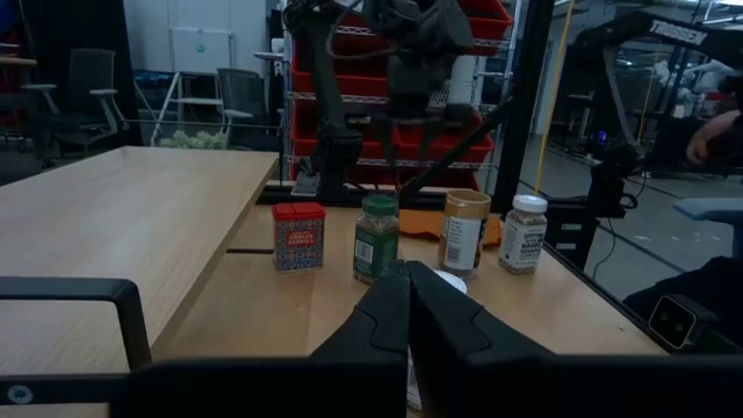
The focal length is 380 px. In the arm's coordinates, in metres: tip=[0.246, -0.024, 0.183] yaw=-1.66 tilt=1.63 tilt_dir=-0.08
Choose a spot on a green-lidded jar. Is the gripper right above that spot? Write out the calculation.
Green-lidded jar: at (377, 224)
Going straight down, the gripper lands: below the picture
Gap right in the picture ≈ -0.001 m
Gap up in the picture ≈ 0.334 m
Picture right, in the arm's axes = (cos(yaw), sin(yaw)) = (cos(-1.66), sin(-1.66)) = (-0.089, -0.996)
Picture up, in the arm's axes = (-sin(yaw), cos(yaw)) = (0.996, -0.089)
Move = gap right * picture right + gap up * picture up = -0.001 * (-0.089, -0.996) + 0.334 * (0.996, -0.089) = (0.333, -0.029) m
New position = tip + move = (0.246, -0.024) + (0.333, -0.029) = (0.579, -0.053) m
Distance to move = sqrt(0.333^2 + (-0.029)^2) = 0.334 m
Lined up (within 0.02 m)? 0.334 >= 0.02, so no
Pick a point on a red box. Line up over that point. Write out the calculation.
Red box: at (297, 216)
Going straight down, the gripper lands: below the picture
Gap right in the picture ≈ -0.102 m
Gap up in the picture ≈ 0.358 m
Picture right, in the arm's axes = (cos(yaw), sin(yaw)) = (cos(-1.66), sin(-1.66)) = (-0.089, -0.996)
Picture up, in the arm's axes = (-sin(yaw), cos(yaw)) = (0.996, -0.089)
Move = gap right * picture right + gap up * picture up = -0.102 * (-0.089, -0.996) + 0.358 * (0.996, -0.089) = (0.366, 0.070) m
New position = tip + move = (0.246, -0.024) + (0.366, 0.070) = (0.612, 0.046) m
Distance to move = sqrt(0.366^2 + 0.070^2) = 0.373 m
Already lined up (within 0.02 m)? 0.373 >= 0.02, so no
